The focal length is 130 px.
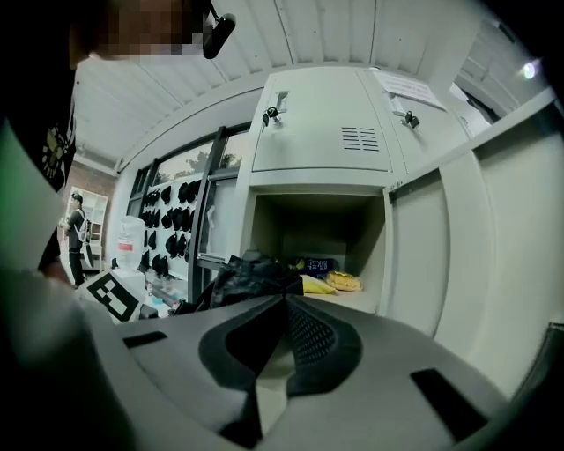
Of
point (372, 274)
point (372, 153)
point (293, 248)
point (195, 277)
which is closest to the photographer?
point (372, 153)

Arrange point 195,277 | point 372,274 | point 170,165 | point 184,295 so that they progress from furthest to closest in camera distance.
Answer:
1. point 170,165
2. point 184,295
3. point 195,277
4. point 372,274

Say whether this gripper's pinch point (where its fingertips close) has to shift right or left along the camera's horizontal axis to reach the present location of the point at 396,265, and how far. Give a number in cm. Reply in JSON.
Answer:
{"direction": "right", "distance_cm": 17.6}

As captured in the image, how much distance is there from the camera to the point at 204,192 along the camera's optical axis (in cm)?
118.6

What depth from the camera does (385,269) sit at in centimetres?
16.7

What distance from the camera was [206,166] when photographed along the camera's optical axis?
1.235 meters

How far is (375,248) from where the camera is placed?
10.19 inches

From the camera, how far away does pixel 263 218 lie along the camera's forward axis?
1.255 ft

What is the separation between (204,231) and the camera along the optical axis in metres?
1.157

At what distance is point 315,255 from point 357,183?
17.53 inches

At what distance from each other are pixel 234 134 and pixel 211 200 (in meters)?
0.901

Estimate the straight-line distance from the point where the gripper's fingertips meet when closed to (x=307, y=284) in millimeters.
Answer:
186

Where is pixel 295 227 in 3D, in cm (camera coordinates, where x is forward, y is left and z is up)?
(63.3, -5.6, -0.3)

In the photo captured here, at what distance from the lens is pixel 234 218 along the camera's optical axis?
0.241m

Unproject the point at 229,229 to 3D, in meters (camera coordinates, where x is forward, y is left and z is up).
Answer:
(0.240, 0.102, -0.005)

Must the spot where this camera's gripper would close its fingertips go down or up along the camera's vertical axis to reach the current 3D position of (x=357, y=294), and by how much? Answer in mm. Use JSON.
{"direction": "down", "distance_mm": 101}

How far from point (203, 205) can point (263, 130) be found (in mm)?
1182

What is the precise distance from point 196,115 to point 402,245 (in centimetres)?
209.5

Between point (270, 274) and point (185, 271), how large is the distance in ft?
5.193

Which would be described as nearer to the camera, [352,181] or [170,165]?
[352,181]

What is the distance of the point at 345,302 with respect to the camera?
225 millimetres

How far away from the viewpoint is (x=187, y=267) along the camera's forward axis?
121.3cm

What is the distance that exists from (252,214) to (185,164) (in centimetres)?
203.7

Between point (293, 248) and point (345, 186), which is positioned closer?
point (345, 186)

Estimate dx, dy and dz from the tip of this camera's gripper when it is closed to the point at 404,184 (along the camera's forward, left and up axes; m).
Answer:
(0.035, -0.173, 0.112)

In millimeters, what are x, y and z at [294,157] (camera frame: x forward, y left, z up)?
(230, -20, 129)

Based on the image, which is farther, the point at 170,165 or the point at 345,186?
the point at 170,165
